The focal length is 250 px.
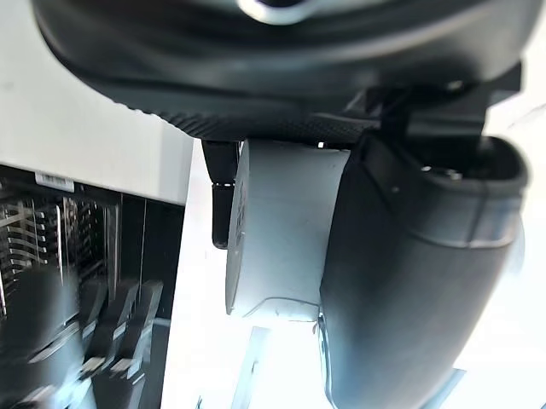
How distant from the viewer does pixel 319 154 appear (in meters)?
0.081

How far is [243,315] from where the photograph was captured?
8.0 cm

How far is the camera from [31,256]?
1.425 ft

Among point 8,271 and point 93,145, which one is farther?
point 8,271

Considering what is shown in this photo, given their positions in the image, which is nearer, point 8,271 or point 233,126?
point 233,126

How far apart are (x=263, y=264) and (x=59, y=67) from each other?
1.414 ft

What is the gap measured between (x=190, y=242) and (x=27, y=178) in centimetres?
27.2

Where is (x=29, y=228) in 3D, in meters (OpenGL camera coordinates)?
(-0.421, -0.021, -0.412)

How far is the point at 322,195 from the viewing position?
0.073 m

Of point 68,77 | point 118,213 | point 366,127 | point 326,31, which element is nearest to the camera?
point 326,31

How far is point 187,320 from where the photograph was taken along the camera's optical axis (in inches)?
16.41

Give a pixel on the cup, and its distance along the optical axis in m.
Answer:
[281,231], 0.070 m

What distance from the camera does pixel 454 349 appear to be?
51 mm

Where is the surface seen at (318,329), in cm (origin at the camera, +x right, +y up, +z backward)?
(1.0, -3.4, -7.7)

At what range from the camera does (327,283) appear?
0.069 m

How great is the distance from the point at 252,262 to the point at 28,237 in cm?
54.5

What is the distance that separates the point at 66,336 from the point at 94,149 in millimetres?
312

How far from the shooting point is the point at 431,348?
50mm
